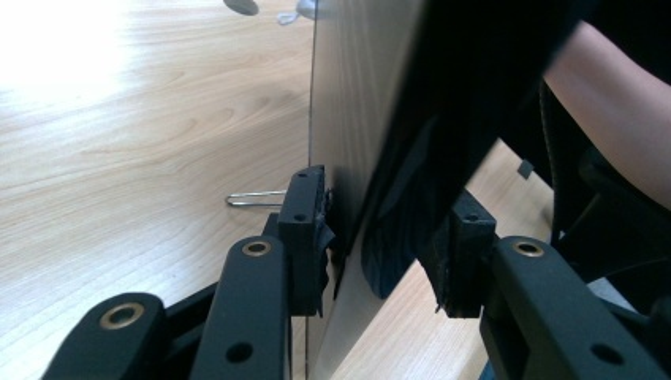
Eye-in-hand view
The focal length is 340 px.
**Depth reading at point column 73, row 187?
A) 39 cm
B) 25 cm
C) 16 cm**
B)

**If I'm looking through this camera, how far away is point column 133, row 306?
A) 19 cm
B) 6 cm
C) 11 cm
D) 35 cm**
B)

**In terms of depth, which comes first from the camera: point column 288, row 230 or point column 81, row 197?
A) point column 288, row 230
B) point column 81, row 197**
A)

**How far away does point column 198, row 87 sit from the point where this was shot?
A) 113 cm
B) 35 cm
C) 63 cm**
B)

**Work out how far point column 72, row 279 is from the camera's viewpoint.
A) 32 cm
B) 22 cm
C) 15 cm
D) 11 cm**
B)

